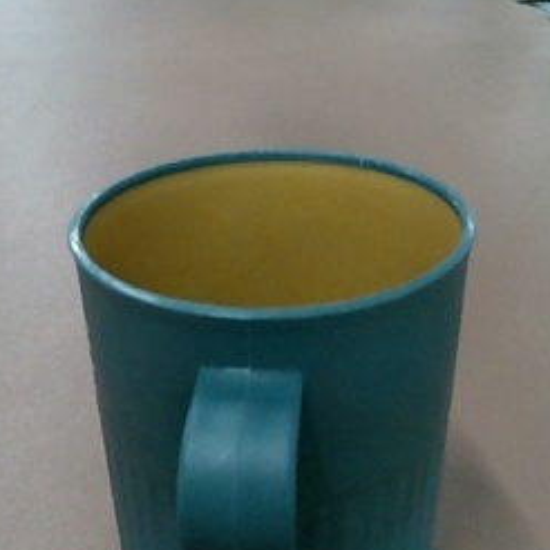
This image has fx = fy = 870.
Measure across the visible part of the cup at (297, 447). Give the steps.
True span ≈ 7.0 cm
Edge pixels: (109, 479), (447, 423)
Apparent span = √((447 − 109)² + (479 − 423)²) = 343 px
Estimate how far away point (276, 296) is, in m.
0.222
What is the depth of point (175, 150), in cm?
51.5
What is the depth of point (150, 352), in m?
0.152
